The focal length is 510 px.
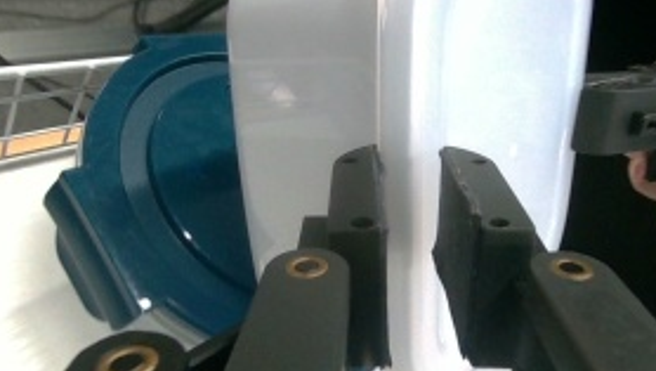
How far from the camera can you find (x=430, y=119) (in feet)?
0.380

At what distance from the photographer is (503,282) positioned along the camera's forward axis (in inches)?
3.20

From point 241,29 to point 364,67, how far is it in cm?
4.1

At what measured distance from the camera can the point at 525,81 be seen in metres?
0.170

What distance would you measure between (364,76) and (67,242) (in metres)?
0.106

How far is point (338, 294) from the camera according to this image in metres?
0.069

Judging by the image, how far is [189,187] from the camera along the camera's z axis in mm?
181

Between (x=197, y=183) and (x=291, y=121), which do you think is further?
(x=197, y=183)

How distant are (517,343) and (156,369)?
55 millimetres

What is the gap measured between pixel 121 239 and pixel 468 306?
0.369 feet

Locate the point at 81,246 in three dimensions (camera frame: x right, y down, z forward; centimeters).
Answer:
(-7.3, 1.8, 15.9)

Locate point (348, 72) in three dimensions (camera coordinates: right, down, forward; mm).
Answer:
(5, -28, 127)

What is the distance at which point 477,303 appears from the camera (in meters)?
0.083

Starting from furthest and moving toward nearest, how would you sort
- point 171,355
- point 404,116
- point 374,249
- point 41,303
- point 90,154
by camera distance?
1. point 41,303
2. point 90,154
3. point 404,116
4. point 374,249
5. point 171,355

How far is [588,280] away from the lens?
7.0 cm

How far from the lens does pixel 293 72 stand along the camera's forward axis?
13.8 centimetres

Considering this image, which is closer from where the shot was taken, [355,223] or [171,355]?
[171,355]

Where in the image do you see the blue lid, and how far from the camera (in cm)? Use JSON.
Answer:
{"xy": [164, 204], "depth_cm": 17.2}
